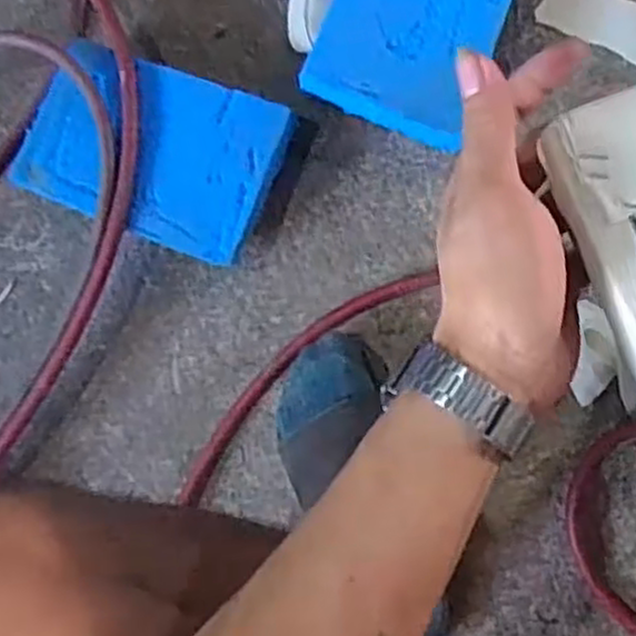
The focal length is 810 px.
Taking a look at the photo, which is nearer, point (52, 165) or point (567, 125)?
point (567, 125)

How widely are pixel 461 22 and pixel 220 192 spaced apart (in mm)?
244

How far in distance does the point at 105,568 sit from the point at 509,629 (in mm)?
434

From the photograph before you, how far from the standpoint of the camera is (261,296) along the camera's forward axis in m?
0.705

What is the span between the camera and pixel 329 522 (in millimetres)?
257

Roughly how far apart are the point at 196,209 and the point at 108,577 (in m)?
0.404

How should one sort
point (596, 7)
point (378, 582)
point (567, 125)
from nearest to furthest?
point (378, 582) < point (567, 125) < point (596, 7)

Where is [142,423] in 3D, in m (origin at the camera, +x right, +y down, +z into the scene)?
(-0.150, 0.090, 0.708)

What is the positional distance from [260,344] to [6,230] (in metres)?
0.261

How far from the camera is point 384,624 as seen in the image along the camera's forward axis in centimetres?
25.0

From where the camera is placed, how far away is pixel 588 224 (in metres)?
0.275

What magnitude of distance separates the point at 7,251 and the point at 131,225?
146 millimetres

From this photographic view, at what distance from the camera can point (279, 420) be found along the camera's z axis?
0.671 metres

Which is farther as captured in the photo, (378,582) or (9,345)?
(9,345)

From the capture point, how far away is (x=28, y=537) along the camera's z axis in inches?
11.58

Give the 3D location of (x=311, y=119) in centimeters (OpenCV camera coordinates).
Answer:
(-0.5, -17.7, 71.7)

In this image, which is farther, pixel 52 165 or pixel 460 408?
pixel 52 165

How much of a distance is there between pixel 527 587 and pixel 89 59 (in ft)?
1.878

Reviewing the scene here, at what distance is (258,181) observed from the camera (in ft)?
2.191

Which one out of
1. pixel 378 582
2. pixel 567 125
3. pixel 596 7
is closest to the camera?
pixel 378 582

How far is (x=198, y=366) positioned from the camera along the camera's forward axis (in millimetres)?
706

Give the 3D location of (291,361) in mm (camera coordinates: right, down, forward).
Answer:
(-21, 36, 668)

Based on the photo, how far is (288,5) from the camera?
726 mm
